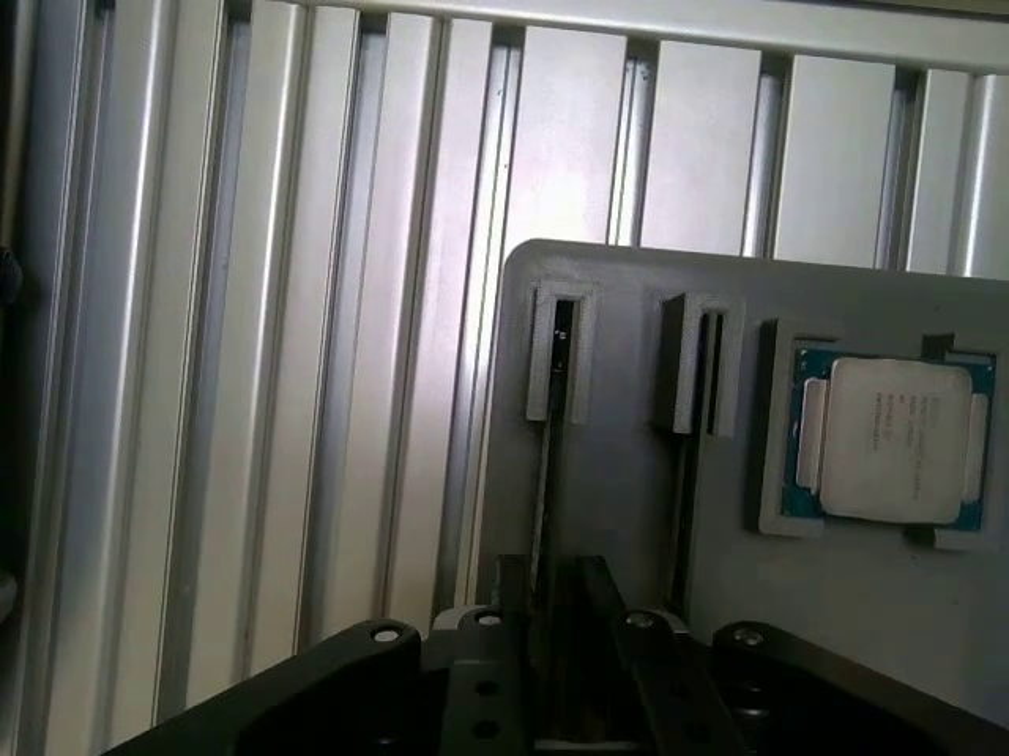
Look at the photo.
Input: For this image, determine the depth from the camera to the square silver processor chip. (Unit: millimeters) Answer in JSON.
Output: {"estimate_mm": 161}
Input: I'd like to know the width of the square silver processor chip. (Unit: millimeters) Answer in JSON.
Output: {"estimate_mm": 38}
